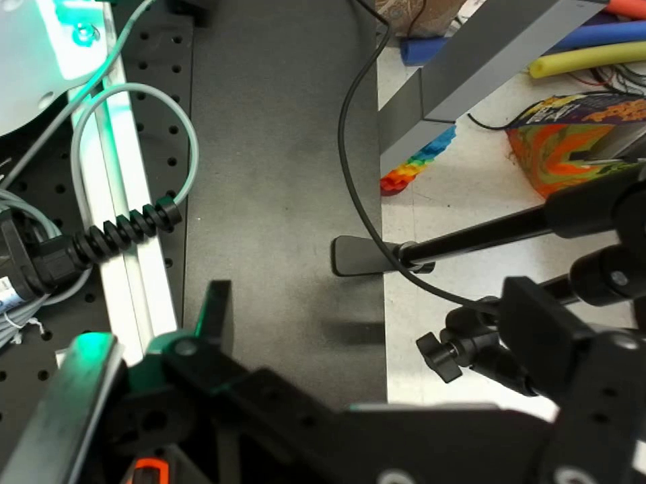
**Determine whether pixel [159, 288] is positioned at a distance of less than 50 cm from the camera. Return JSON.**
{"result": true}

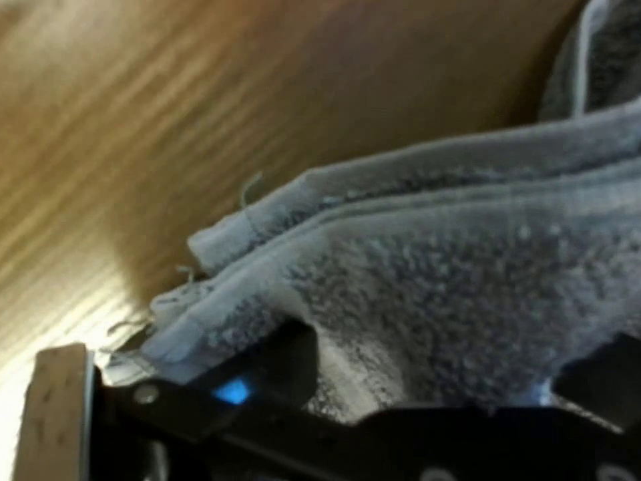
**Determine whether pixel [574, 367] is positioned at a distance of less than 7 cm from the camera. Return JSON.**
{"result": false}

